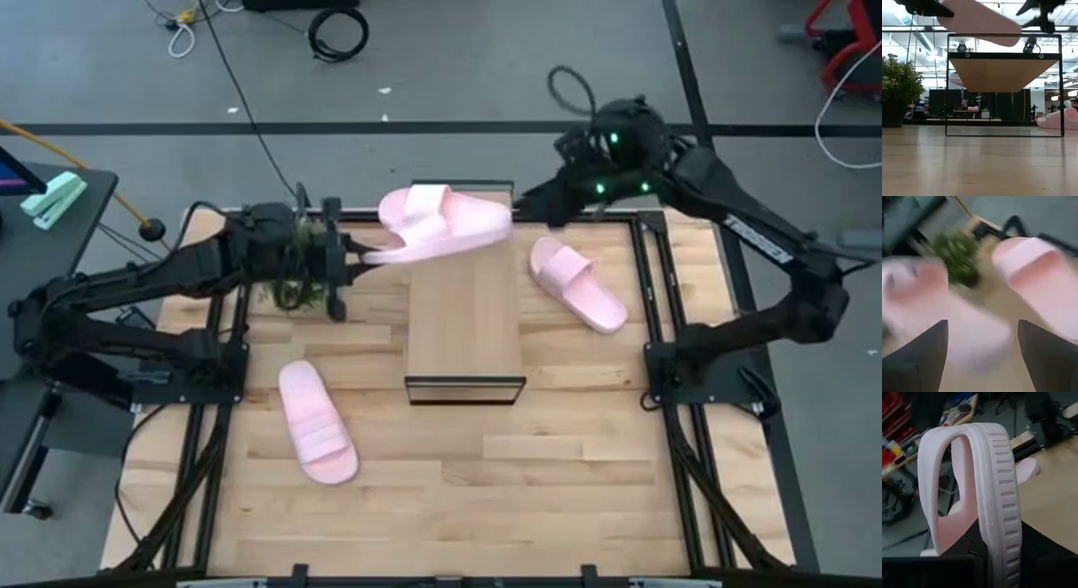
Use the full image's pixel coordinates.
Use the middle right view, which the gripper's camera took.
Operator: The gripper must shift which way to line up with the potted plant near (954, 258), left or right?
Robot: left
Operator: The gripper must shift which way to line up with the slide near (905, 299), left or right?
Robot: left
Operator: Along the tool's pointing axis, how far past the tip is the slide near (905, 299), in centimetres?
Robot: 11 cm
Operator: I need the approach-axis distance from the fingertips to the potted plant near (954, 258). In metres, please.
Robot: 0.38 m
